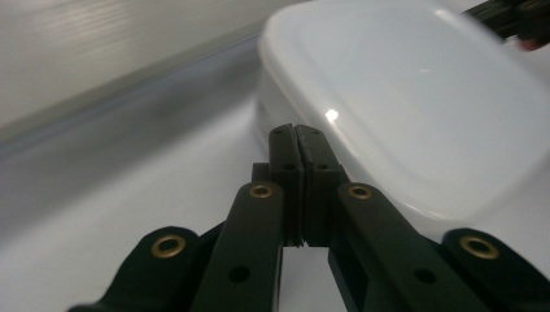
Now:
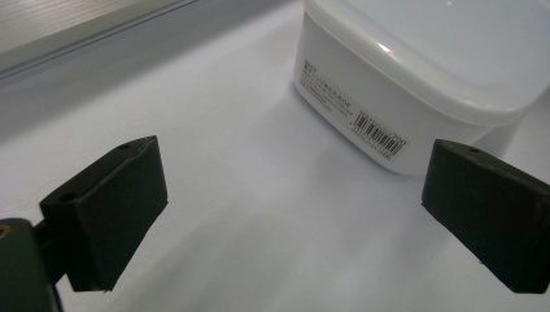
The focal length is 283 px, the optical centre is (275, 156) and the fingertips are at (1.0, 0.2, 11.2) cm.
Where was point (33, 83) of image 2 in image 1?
[54, 148]
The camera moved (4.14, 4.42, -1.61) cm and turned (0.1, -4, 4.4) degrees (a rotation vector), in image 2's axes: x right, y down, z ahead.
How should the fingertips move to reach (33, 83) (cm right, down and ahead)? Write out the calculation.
Match in image 1: (54, 148)
Lens distortion: small
With the camera's turn undone = (54, 148) rotated by (-0.1, 4, -4.4) degrees = (84, 164)
Shift in y = 164 - 83 = 81 px
Pixels from centre = 164 - 156 = 8 px
Depth = (focal length * move down - pixels from centre * move ahead) / shift = (283 * 4.42 - 8 * (-1.61)) / 81 = (1250.86 - (-12.88)) / 81 = 1263.74 / 81 = 15.6 cm
Right of the camera ~ -13.5 cm
Down from the camera ~ -4.0 cm
From the fingertips = (right, down, depth) - fingertips = (-13.5, -4.0, 15.6) - (1.0, 0.2, 11.2) = (-14.5, -4.2, 4.4) cm
Between the fingers? no
